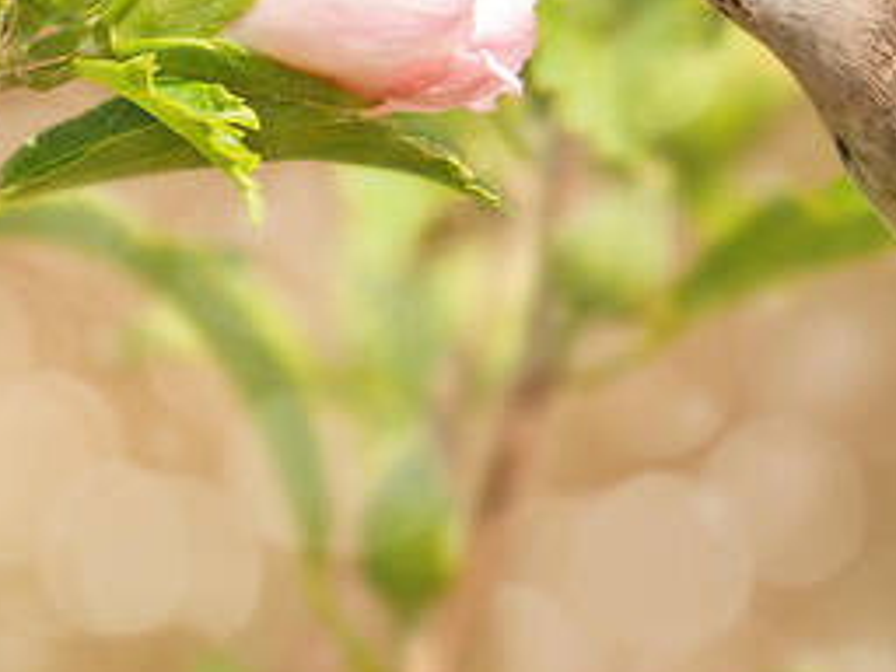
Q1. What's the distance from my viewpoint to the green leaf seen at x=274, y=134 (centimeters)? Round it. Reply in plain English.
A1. From the lens, the green leaf seen at x=274, y=134 is about 23 centimeters away.

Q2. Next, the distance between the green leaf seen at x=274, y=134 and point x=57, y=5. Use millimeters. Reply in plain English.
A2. Point x=57, y=5 lies at a distance from the green leaf seen at x=274, y=134 of about 18 millimeters.

